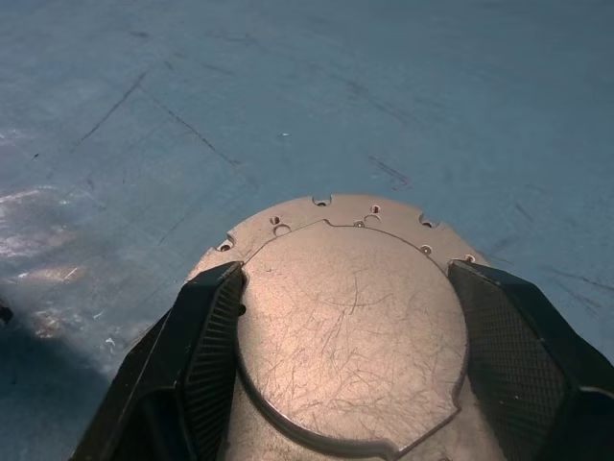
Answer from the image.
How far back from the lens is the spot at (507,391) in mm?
73 mm

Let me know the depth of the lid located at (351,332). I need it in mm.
88 mm

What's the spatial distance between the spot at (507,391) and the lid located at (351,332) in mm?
33 mm

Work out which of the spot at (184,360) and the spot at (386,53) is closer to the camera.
the spot at (184,360)

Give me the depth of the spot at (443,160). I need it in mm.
190 mm

